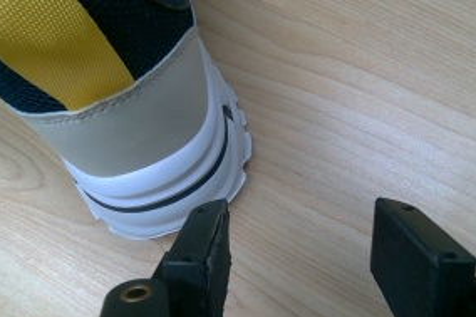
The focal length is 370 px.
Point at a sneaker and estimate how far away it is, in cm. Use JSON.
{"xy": [98, 66], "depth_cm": 8.9}
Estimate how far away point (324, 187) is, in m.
0.173
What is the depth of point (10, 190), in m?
0.182
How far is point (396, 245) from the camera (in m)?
0.089
